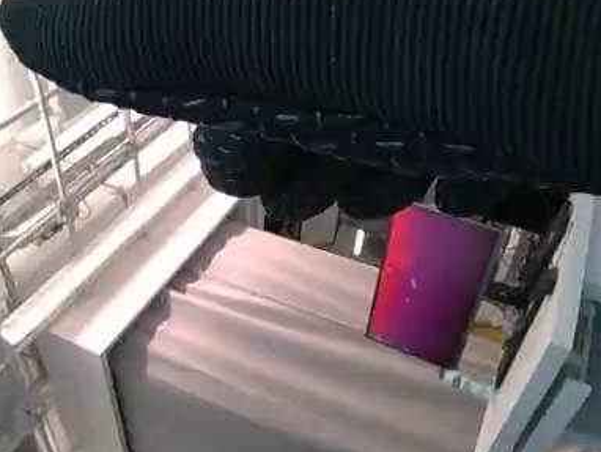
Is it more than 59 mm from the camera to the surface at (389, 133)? yes
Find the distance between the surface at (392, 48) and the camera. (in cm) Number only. 6.9
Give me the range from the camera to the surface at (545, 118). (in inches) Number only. 2.6
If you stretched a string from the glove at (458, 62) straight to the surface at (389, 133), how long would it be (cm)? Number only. 1.2
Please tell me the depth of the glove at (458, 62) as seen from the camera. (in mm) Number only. 66
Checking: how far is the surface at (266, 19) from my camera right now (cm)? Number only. 7.2
